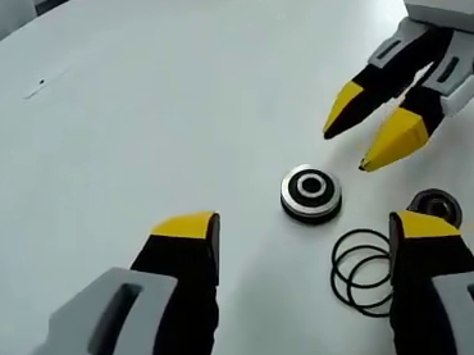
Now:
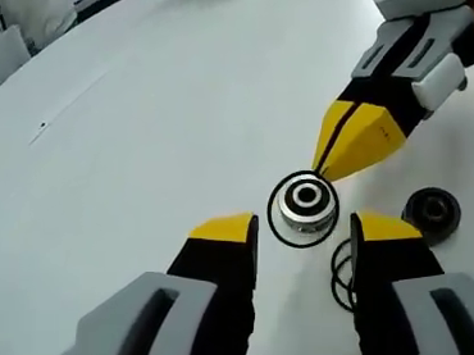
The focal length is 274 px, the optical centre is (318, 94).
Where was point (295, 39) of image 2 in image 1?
[310, 33]
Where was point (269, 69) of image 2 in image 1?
[283, 59]
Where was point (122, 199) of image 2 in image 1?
[117, 166]
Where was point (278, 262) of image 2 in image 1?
[278, 250]
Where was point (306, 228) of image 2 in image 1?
[308, 219]
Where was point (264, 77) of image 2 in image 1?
[277, 65]
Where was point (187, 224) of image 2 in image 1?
[185, 200]
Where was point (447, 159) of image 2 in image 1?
[451, 167]
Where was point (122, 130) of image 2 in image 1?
[125, 97]
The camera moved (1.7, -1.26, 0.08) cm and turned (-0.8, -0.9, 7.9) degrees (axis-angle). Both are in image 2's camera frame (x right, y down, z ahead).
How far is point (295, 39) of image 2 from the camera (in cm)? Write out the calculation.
Match in image 1: (310, 33)
Lens distortion: small
Without the rotation = (310, 33) rotated by (0.8, 0.9, -7.9) degrees = (306, 30)
Disparity in x = 306 - 295 = 11 px
Pixels from centre = 306 - 318 = -12 px
Depth = (focal length · move right - pixels from centre · move ahead) / disparity = (274 · 1.7 - (-12) · 0.08) / 11 = (465.8 - (-0.96)) / 11 = 466.76 / 11 = 42.4 cm
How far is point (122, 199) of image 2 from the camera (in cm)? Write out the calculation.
Match in image 1: (117, 166)
Lens distortion: too large to triangulate
Depth ≈ 19.3 cm
